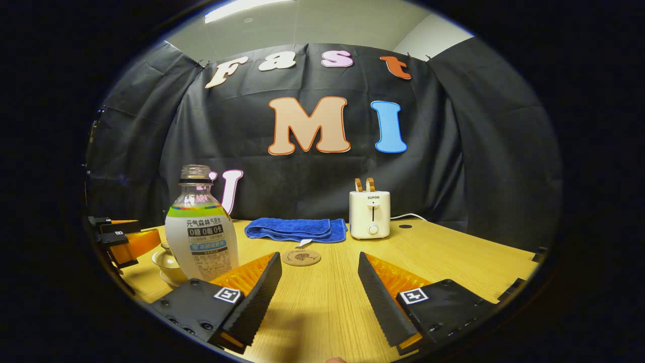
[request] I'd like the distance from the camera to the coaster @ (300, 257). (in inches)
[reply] 14.0
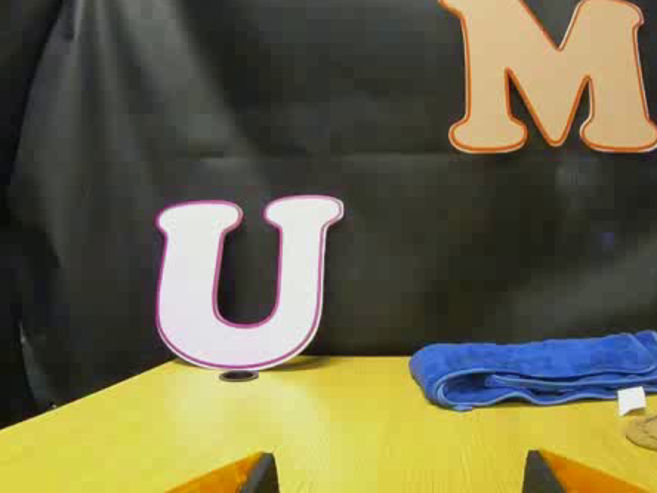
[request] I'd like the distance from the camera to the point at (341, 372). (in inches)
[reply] 22.1
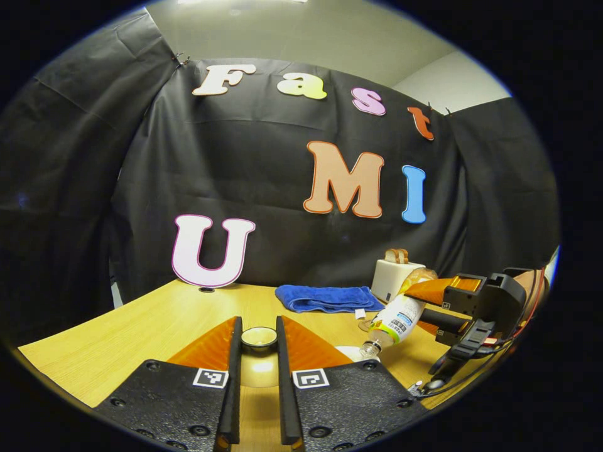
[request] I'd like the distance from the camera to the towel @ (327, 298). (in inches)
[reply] 20.9
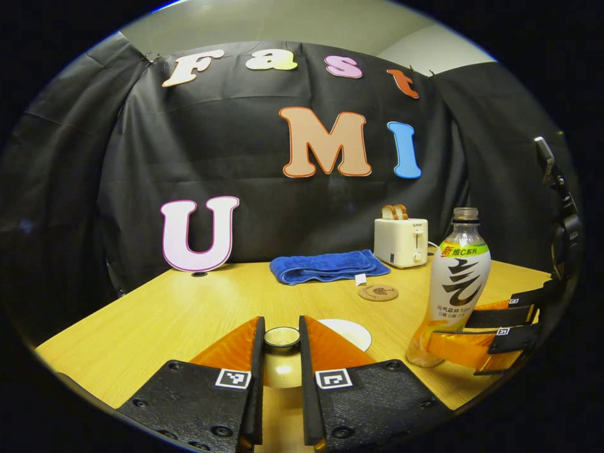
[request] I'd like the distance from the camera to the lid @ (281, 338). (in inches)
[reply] 4.7
